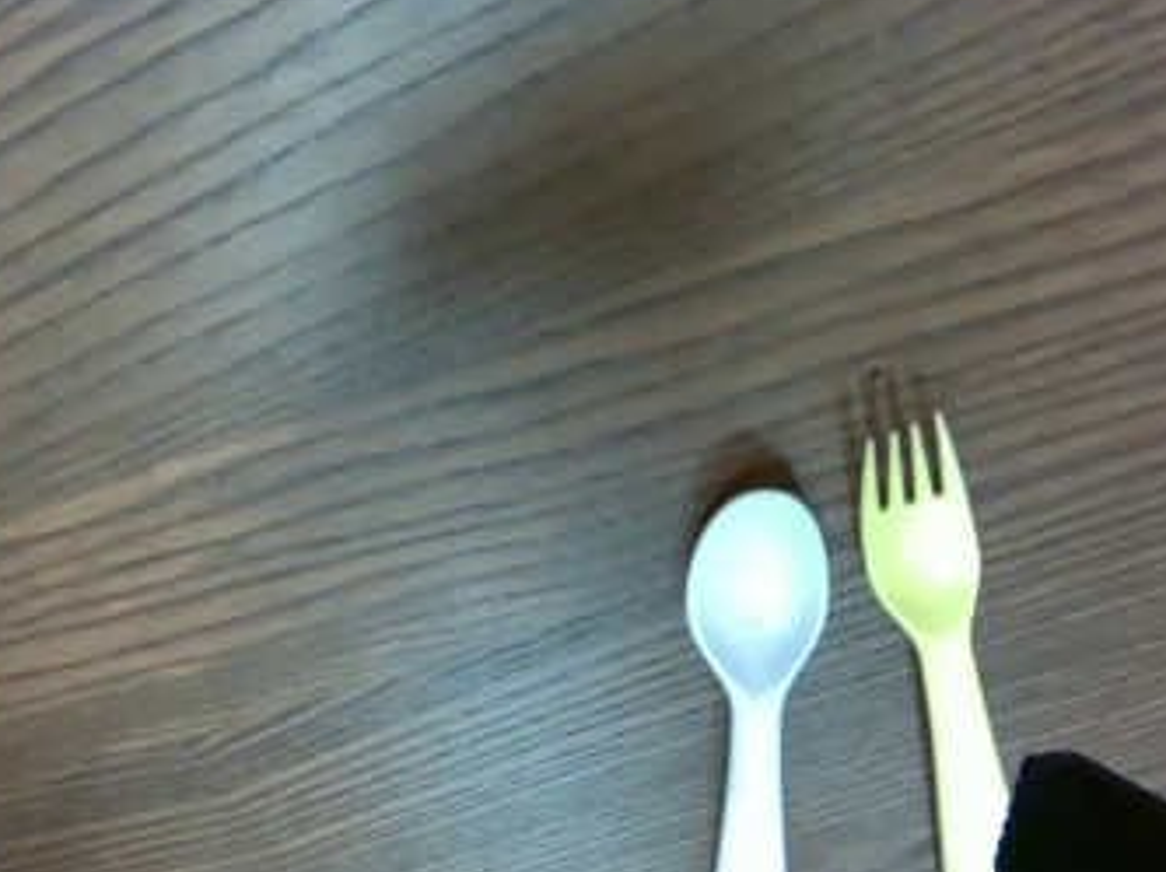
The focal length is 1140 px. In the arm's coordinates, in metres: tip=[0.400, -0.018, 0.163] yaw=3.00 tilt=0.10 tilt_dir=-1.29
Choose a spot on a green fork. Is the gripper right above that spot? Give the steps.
Green fork: pixel (919, 527)
Spot straight below the gripper: (479, 305)
Gap right in the image ≈ 0.101 m
Gap up in the image ≈ -0.047 m
Image right, in the arm's axes = (cos(yaw), sin(yaw)) = (cos(3.00), sin(3.00)) = (-0.990, 0.141)
Image up, in the arm's axes = (-sin(yaw), cos(yaw)) = (-0.141, -0.990)
Move = gap right × image right + gap up × image up = 0.101 × (-0.990, 0.141) + (-0.047) × (-0.141, -0.990) = (-0.093, 0.061) m
Goal = tip + move = (0.400, -0.018) + (-0.093, 0.061) = (0.307, 0.043) m
Length of the move = √((-0.093)² + 0.061²) = 0.111 m
Lined up (within 0.02 m)? 0.111 ≥ 0.02, so no
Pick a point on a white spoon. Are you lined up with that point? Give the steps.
White spoon: pixel (761, 551)
Spot straight below the gripper: (479, 305)
Gap right in the image ≈ 0.065 m
Gap up in the image ≈ -0.053 m
Image right, in the arm's axes = (cos(yaw), sin(yaw)) = (cos(3.00), sin(3.00)) = (-0.990, 0.141)
Image up, in the arm's axes = (-sin(yaw), cos(yaw)) = (-0.141, -0.990)
Move = gap right × image right + gap up × image up = 0.065 × (-0.990, 0.141) + (-0.053) × (-0.141, -0.990) = (-0.057, 0.062) m
Goal = tip + move = (0.400, -0.018) + (-0.057, 0.062) = (0.343, 0.044) m
Length of the move = √((-0.057)² + 0.062²) = 0.084 m
Lined up (within 0.02 m)? 0.084 ≥ 0.02, so no
